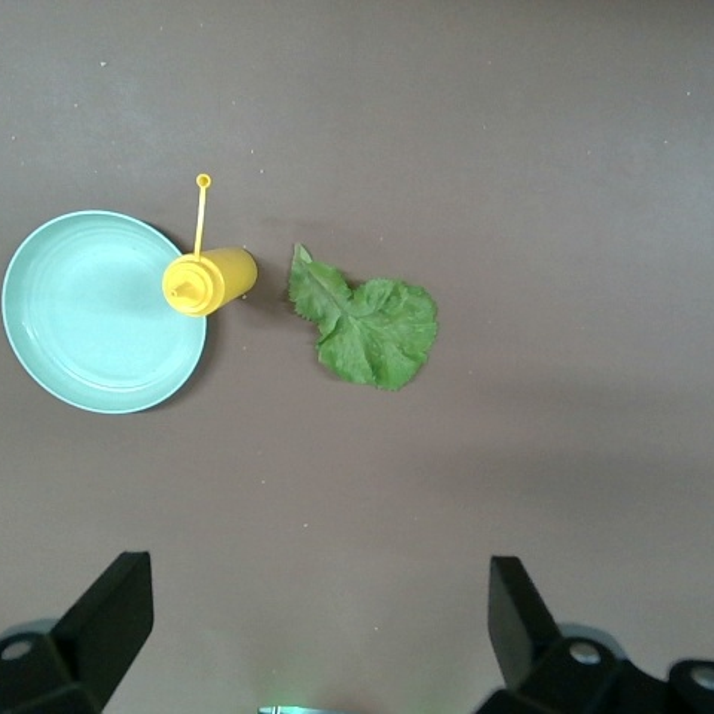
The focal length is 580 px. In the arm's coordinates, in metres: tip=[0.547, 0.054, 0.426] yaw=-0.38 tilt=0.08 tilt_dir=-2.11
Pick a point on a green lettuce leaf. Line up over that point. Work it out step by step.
Green lettuce leaf: pixel (378, 326)
Going straight down, the gripper lands at: (353, 339)
Error right in the image ~ 0.024 m
Error up in the image ~ 0.013 m
Image right, in the arm's axes = (cos(yaw), sin(yaw)) = (cos(-0.38), sin(-0.38)) = (0.929, -0.371)
Image up, in the arm's axes = (-sin(yaw), cos(yaw)) = (0.371, 0.929)
Move = error right * image right + error up * image up = 0.024 * (0.929, -0.371) + 0.013 * (0.371, 0.929) = (0.027, 0.003) m
New position = tip + move = (0.547, 0.054) + (0.027, 0.003) = (0.574, 0.057) m
Length of the move = sqrt(0.027**2 + 0.003**2) = 0.027 m
Lined up to begin with (within 0.02 m)? 0.027 >= 0.02, so no
